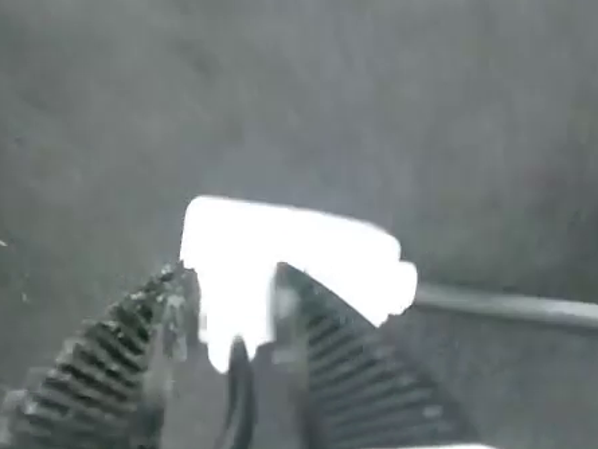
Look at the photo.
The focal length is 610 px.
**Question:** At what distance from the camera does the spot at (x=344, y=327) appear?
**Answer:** approx. 10.8 centimetres

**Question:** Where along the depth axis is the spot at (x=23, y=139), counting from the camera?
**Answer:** approx. 14.1 centimetres

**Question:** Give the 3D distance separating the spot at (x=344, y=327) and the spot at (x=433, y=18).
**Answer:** approx. 7.8 centimetres

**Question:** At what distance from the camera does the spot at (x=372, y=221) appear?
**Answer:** approx. 15.5 centimetres

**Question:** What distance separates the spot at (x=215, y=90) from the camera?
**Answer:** approx. 14.2 centimetres

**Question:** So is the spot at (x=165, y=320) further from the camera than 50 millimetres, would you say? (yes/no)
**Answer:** yes

